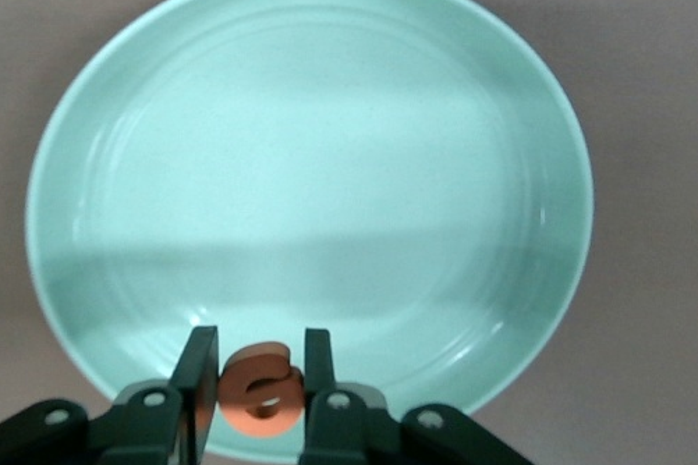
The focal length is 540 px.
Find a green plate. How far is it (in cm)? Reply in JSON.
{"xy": [309, 206], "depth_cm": 20.7}
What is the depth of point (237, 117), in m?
0.19
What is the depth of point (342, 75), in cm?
18.9
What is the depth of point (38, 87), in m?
0.19
